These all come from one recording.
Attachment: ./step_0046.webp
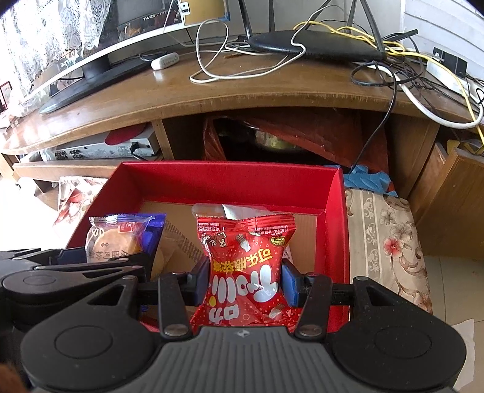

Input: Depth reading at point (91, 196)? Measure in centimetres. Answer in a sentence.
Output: That's 34.9 cm.
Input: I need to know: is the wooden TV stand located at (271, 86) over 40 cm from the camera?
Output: No
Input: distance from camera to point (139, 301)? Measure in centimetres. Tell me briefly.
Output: Somewhere near 7.6 cm.
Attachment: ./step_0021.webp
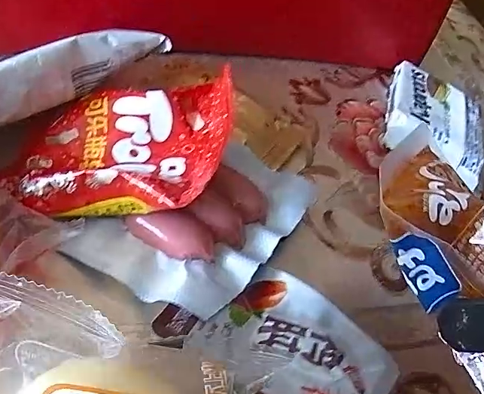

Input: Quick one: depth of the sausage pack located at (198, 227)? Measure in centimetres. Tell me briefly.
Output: Maybe 20.9 cm.
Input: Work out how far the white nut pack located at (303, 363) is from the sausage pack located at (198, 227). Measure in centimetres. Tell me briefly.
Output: ~6.3 cm
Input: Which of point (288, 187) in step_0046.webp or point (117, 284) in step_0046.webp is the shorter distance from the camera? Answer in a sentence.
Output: Point (117, 284) in step_0046.webp is closest.
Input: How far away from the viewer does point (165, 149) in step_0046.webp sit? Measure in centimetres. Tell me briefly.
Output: 33.1 cm, roughly.
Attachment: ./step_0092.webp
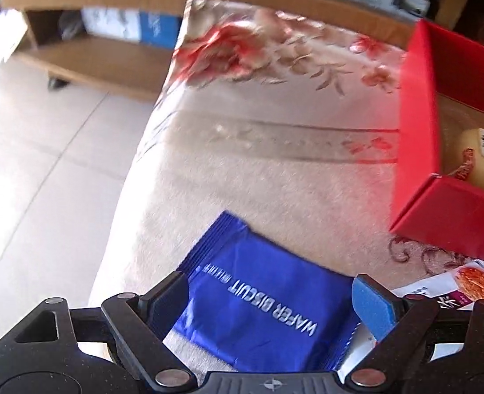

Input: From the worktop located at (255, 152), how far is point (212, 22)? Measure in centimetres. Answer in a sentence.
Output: I'd say 17.4 cm.
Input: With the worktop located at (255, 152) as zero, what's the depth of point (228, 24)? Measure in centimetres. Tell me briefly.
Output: Estimated 7.8 cm.
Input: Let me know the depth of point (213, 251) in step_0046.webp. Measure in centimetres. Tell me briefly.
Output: Around 13.6 cm.
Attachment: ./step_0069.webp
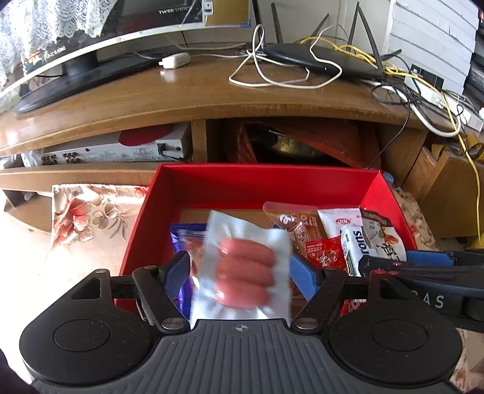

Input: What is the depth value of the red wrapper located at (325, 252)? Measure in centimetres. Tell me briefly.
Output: Depth: 20.4 cm.
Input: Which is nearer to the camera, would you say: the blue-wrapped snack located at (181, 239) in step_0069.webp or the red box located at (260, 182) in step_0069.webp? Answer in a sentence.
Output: The blue-wrapped snack is closer.
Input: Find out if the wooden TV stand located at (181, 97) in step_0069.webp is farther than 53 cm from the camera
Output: No
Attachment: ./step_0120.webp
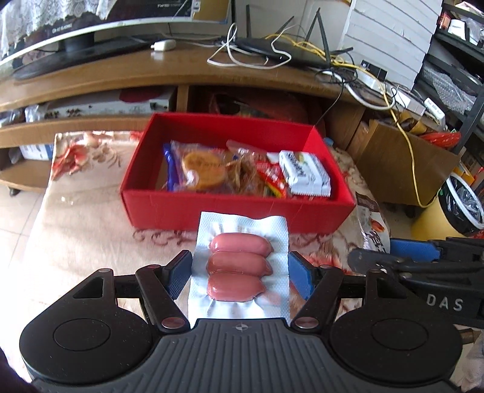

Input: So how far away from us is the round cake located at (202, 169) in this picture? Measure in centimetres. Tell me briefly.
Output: 24.7 cm or so.
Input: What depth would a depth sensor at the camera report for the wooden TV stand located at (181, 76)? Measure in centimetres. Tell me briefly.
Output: Around 31.1 cm.
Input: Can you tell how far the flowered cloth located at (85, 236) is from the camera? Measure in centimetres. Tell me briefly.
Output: 23.8 cm.
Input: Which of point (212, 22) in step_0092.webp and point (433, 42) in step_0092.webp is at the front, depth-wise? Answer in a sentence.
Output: Point (433, 42) in step_0092.webp sits closer.
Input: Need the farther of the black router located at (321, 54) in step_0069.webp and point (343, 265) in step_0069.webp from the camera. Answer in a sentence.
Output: The black router located at (321, 54) in step_0069.webp is further.
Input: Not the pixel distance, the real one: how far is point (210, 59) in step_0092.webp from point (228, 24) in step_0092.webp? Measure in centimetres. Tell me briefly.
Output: Approximately 6.0 cm.
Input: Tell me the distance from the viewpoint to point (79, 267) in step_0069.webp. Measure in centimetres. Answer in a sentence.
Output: I'd say 22.5 cm.
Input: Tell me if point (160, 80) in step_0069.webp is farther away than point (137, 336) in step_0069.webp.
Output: Yes
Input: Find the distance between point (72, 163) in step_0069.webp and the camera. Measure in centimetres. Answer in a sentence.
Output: It's roughly 32.0 cm from the lens.
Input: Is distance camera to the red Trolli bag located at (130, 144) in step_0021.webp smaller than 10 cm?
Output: No
